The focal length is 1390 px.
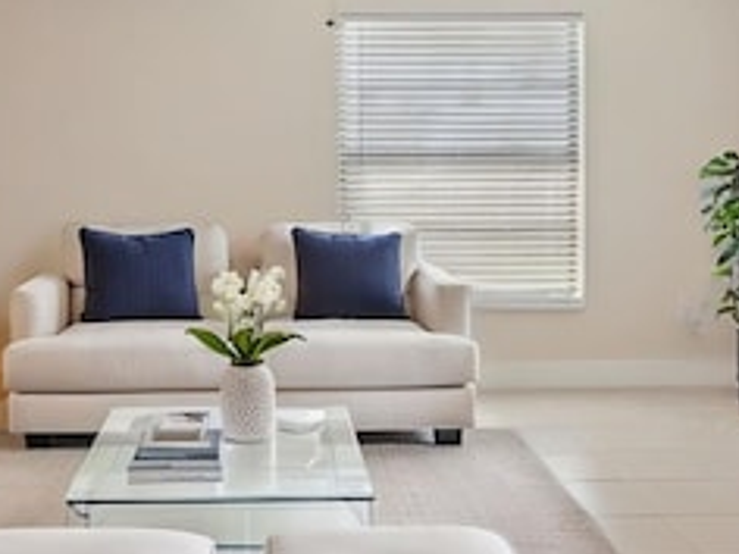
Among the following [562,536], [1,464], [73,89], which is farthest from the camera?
[73,89]

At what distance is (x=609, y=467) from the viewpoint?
227 inches

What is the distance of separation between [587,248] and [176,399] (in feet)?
8.93

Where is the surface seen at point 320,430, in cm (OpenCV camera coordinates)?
(-16, 51, 468)

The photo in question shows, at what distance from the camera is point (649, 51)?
7523mm

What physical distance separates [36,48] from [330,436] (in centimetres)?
354

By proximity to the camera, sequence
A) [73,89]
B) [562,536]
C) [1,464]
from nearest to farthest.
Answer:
[562,536]
[1,464]
[73,89]

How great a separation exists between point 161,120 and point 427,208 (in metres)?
1.52

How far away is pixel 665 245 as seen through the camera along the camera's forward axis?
7627 millimetres

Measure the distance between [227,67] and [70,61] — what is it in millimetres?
832

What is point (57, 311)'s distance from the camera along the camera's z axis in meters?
6.33

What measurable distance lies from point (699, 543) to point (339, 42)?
363 cm

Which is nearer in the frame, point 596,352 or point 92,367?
point 92,367

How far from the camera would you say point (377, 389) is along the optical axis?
5994 millimetres

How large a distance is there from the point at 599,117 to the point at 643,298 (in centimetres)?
102

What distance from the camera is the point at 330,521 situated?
14.3 feet

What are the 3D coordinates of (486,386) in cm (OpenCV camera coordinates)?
(63, 58, 758)

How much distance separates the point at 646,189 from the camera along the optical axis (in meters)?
7.59

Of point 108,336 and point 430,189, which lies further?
point 430,189

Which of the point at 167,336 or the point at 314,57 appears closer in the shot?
the point at 167,336

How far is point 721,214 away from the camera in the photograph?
7032 mm

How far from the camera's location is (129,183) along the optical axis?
7335 mm

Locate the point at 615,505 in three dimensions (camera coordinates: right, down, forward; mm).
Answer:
(892, 825, 5196)
